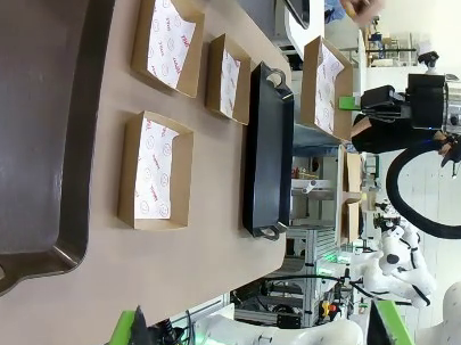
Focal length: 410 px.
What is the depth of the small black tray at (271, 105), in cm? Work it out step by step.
True size ~ 40.7 cm
Edges: (265, 236), (271, 69)
Apparent size = sqrt((271 - 265)**2 + (236 - 69)**2) = 167 px
Depth = focal length * true size / apparent size = 410 * 40.7 / 167 = 99.9 cm
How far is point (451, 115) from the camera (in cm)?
61.4
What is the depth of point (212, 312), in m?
1.04
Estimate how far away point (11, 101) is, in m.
0.32
